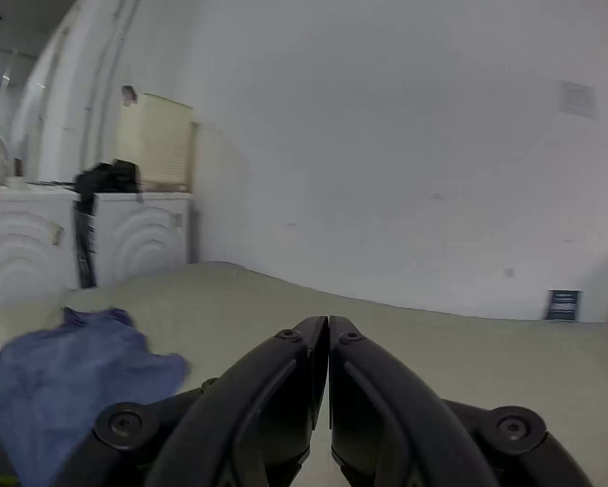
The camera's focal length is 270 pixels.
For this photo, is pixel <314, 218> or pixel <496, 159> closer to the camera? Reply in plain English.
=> Pixel <496, 159>, it seems.
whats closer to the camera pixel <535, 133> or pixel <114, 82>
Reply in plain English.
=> Pixel <535, 133> sits closer.
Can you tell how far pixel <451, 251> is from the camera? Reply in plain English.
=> Roughly 97.0 centimeters from the viewpoint.
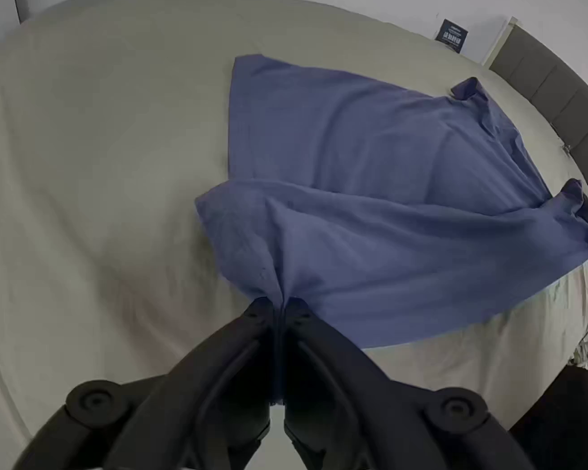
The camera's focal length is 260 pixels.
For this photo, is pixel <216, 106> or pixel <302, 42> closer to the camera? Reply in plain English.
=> Pixel <216, 106>, it seems.
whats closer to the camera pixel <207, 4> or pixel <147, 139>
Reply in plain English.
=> Pixel <147, 139> sits closer.
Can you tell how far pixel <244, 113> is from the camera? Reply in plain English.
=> Roughly 24.1 centimeters from the viewpoint.
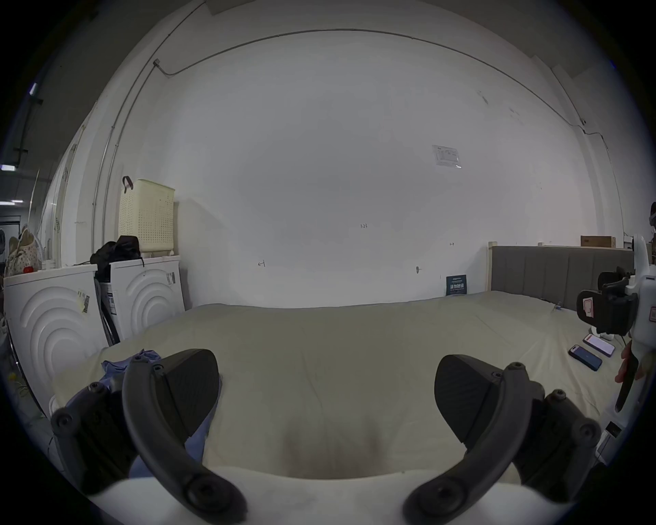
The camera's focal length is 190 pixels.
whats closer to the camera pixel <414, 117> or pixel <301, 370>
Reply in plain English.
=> Pixel <301, 370> sits closer.
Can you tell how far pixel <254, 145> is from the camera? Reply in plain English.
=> Roughly 108.9 centimeters from the viewpoint.
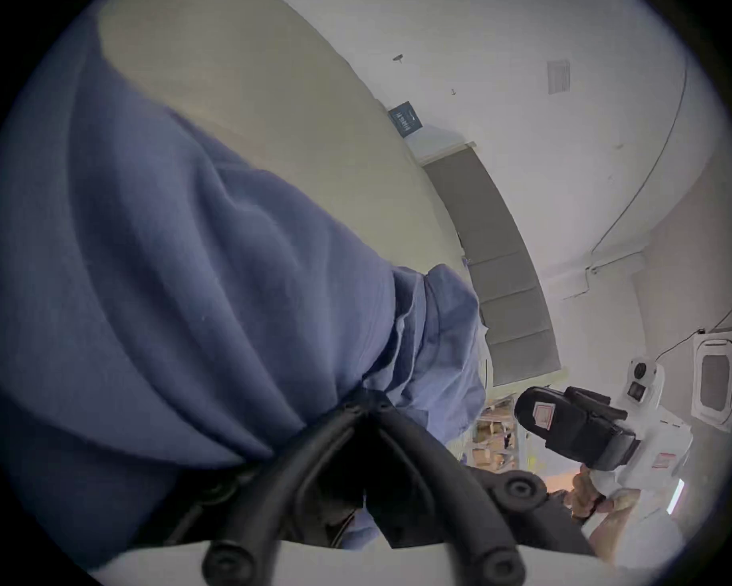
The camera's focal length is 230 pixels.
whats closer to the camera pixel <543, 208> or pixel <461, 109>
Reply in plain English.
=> Pixel <461, 109> sits closer.
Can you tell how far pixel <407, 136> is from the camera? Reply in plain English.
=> Roughly 95.5 centimeters from the viewpoint.
